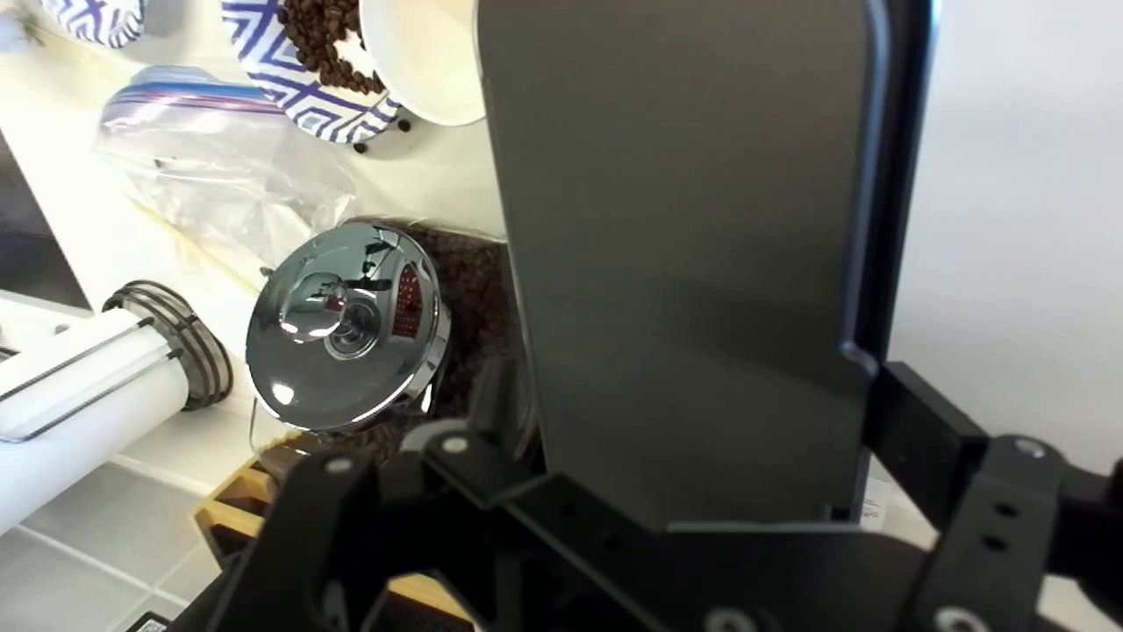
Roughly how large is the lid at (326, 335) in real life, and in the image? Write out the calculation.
Physical size ≈ 12.2 cm
Opposite edges: (250, 374), (436, 281)
Apparent size = sqrt((436 - 250)^2 + (374 - 281)^2) = 208 px
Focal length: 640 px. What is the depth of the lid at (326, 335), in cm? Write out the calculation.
Depth = focal length * physical size / apparent size = 640 * 12.2 / 208 = 37.5 cm
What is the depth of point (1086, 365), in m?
0.37
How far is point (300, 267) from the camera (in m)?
0.39
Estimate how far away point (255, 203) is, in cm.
54.0
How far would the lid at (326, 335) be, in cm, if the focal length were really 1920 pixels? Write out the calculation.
Depth = focal length * physical size / apparent size = 1920 * 12.2 / 208 = 112.6 cm
